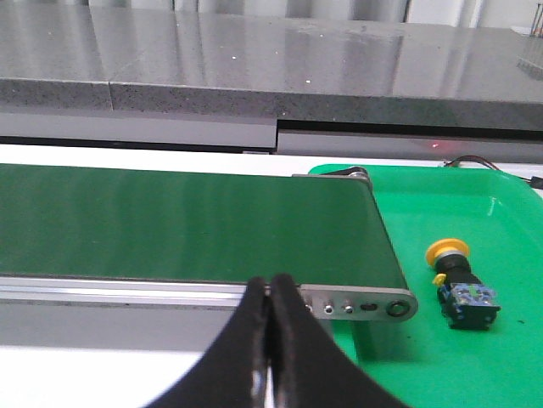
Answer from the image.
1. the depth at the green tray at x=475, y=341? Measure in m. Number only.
0.335
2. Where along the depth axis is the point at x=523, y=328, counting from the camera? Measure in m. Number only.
0.349
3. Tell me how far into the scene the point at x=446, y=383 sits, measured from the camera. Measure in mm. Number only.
301
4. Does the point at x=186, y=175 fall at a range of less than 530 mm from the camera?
yes
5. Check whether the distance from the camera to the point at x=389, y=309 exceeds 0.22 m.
yes
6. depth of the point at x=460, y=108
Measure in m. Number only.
0.567
